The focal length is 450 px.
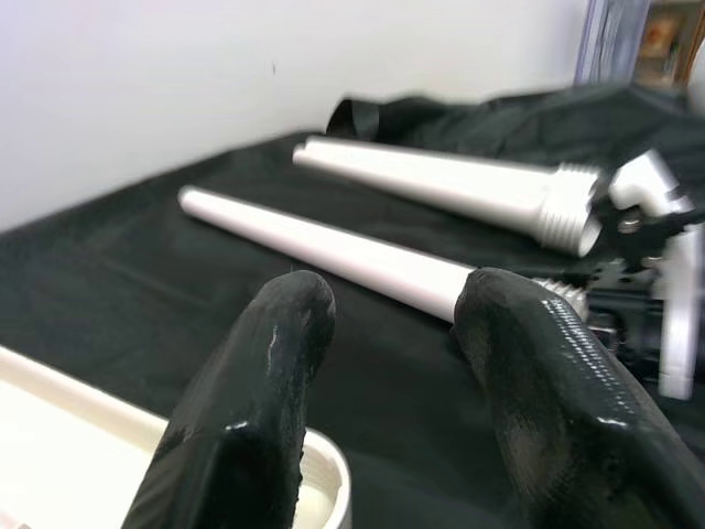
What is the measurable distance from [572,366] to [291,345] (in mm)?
40

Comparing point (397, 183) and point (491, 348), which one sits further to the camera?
point (397, 183)

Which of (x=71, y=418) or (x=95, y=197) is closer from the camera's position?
(x=71, y=418)

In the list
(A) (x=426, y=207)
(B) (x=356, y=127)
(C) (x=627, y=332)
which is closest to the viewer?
(C) (x=627, y=332)

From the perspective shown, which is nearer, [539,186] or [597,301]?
[597,301]

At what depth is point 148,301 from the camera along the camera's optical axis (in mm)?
370

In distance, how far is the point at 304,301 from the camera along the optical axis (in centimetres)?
8.2

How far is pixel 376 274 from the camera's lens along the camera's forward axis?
0.336 metres

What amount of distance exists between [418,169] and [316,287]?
0.417 metres

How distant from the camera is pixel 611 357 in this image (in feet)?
0.211

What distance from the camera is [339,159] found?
1.903 ft

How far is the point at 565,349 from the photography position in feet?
0.206

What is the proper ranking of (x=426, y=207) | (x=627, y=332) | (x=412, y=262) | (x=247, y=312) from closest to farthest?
(x=247, y=312)
(x=627, y=332)
(x=412, y=262)
(x=426, y=207)

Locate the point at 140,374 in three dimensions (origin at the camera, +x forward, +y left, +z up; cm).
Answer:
(29.1, 14.3, -7.4)

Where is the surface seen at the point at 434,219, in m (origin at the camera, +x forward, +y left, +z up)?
(0.468, -0.081, 0.043)

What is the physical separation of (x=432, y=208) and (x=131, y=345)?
320mm

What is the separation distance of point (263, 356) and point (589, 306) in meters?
0.227

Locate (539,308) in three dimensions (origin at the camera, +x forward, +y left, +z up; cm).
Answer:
(7.0, -2.9, -0.7)

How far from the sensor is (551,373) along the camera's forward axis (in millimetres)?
62

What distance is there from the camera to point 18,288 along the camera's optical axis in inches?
15.87

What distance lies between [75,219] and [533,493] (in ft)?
1.801

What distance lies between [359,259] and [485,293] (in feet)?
0.867

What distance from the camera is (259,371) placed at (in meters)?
0.062
